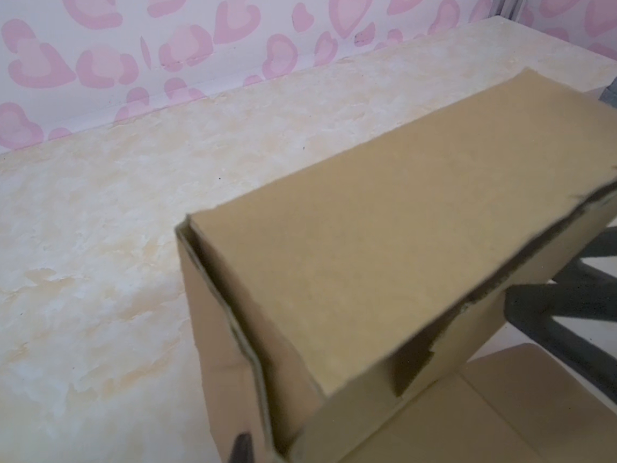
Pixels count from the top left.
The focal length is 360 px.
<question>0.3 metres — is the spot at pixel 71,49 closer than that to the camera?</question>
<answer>no</answer>
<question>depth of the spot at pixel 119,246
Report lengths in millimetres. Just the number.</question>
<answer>312</answer>
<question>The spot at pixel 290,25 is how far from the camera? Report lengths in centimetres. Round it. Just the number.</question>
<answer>54</answer>
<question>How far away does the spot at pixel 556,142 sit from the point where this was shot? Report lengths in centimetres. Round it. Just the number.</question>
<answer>12</answer>
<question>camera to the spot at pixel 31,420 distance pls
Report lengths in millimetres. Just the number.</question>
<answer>210</answer>
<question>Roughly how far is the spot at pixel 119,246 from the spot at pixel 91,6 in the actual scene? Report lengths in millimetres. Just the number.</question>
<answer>289</answer>
